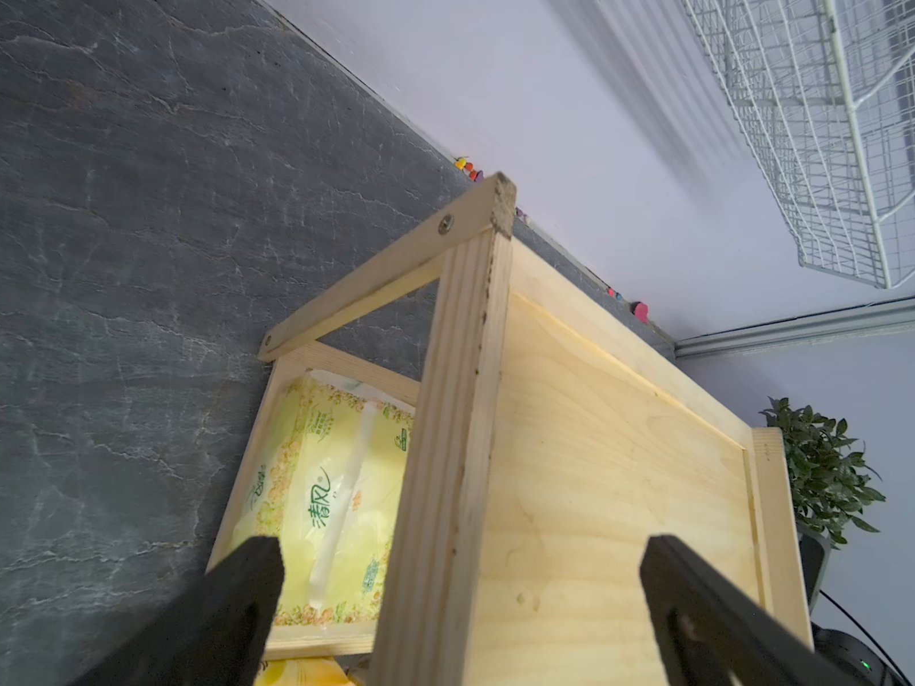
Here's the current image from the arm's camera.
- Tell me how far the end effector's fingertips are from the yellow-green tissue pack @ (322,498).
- 15.7 centimetres
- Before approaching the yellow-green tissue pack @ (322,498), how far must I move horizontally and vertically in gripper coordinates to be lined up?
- left by 7.8 centimetres; down by 9.3 centimetres
